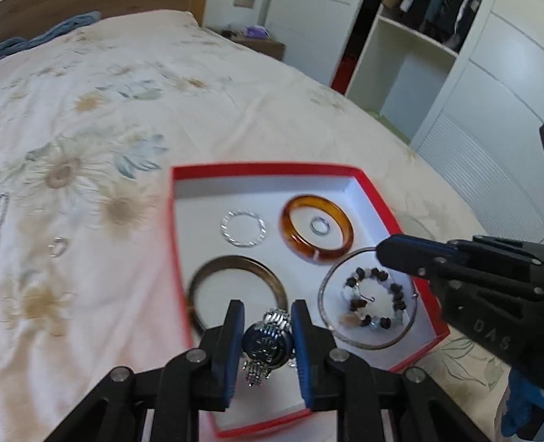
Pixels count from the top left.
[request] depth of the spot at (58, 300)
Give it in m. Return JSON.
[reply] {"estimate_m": 0.143}
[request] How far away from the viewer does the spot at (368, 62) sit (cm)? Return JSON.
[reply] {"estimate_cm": 122.4}
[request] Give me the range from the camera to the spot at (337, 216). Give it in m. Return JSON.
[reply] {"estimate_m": 0.264}
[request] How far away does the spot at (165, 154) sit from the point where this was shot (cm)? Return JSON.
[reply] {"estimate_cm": 26.3}
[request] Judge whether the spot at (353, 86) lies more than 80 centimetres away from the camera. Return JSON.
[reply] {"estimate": true}
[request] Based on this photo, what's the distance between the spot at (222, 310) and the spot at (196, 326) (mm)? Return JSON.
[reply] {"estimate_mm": 24}
